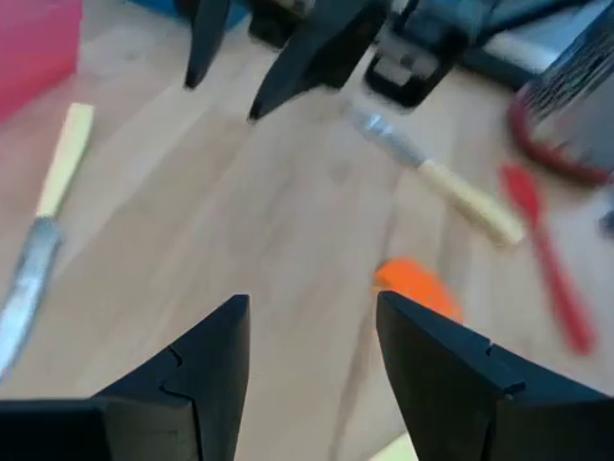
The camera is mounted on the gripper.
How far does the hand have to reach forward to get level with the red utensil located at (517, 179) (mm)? ~321 millimeters
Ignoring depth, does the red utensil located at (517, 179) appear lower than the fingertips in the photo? No
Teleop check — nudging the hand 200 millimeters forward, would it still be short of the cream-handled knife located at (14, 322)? No
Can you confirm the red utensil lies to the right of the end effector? Yes
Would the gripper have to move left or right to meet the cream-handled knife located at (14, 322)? Left
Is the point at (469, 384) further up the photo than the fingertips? No
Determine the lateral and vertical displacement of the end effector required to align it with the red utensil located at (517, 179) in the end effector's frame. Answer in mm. Right: 241 millimeters and down: 36 millimeters
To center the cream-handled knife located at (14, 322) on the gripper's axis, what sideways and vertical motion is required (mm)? Left: 151 millimeters and down: 66 millimeters
